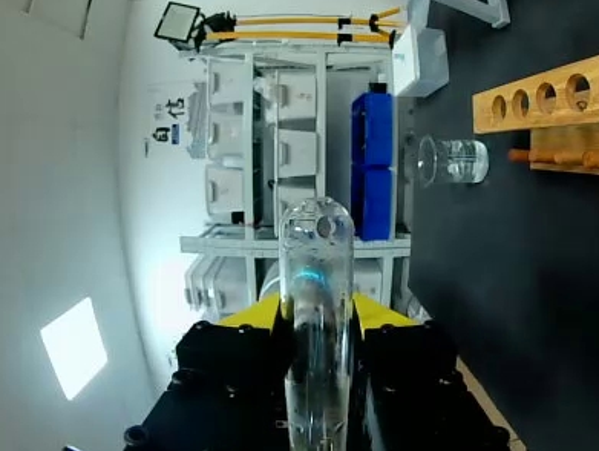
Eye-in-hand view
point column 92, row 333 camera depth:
201.7 centimeters
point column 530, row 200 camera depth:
27.8 centimeters
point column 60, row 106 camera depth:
160.3 centimeters
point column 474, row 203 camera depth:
41.5 centimeters
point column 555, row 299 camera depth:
23.6 centimeters
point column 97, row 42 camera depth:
182.0 centimeters
